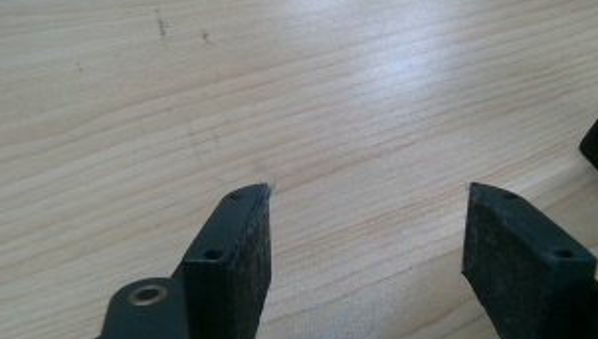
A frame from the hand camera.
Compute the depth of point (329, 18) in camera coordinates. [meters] 0.245
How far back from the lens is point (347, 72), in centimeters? 21.2
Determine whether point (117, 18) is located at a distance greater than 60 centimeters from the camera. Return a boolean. False
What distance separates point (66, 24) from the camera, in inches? 9.9
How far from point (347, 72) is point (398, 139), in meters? 0.051
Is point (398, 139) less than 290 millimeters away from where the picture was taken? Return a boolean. True
